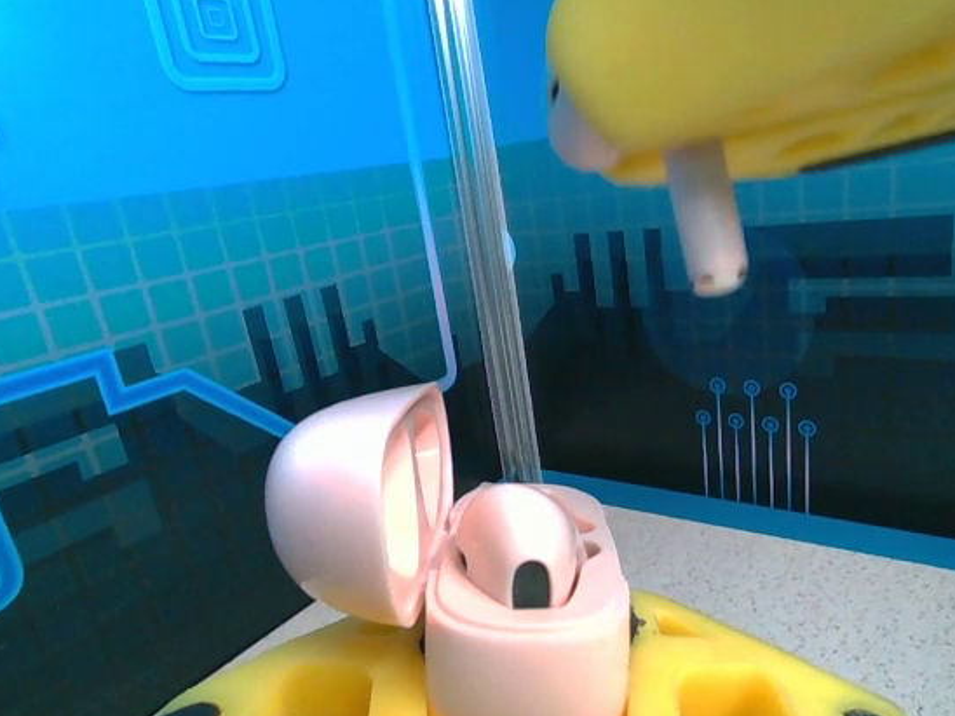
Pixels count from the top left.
[request] If the wrist camera were rolled a full turn about its viewing axis before the shot, which side of the lid would the earbud at (516, 542) appear on, left or right?
[reply] Right.
[request] If the gripper were lined up over the earbud at (516, 542) but meant to reach the lid, which way should it shift in the image, left or right?
[reply] Left.
